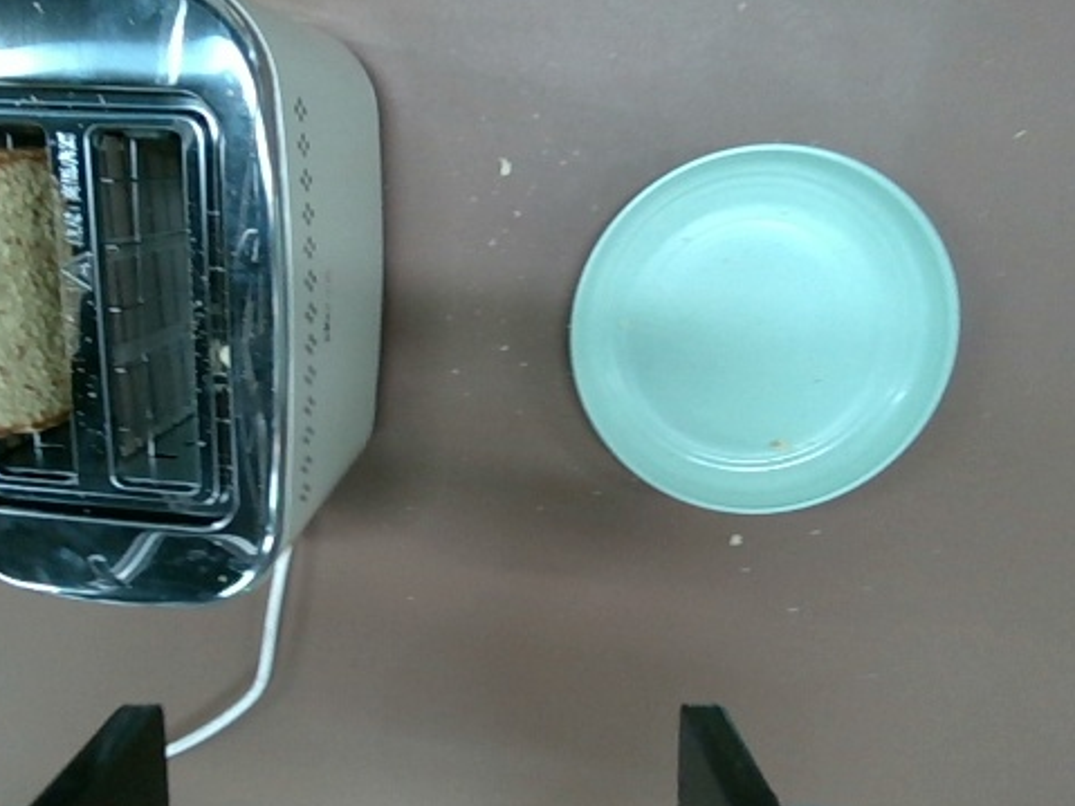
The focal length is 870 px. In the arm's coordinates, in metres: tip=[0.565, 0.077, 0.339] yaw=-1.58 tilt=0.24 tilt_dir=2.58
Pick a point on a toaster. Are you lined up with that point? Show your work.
Toaster: at (126, 272)
Where the gripper would land: (540, 326)
Error right in the picture: about -0.154 m
Error up in the picture: about 0.057 m
Picture right, in the arm's axes = (cos(yaw), sin(yaw)) = (cos(-1.58), sin(-1.58)) = (-0.009, -1.000)
Picture up, in the arm's axes = (-sin(yaw), cos(yaw)) = (1.000, -0.009)
Move = error right * picture right + error up * picture up = -0.154 * (-0.009, -1.000) + 0.057 * (1.000, -0.009) = (0.058, 0.153) m
New position = tip + move = (0.565, 0.077) + (0.058, 0.153) = (0.623, 0.230) m
Length of the move = sqrt(0.058^2 + 0.153^2) = 0.164 m
Lined up (within 0.02 m)? 0.164 >= 0.02, so no
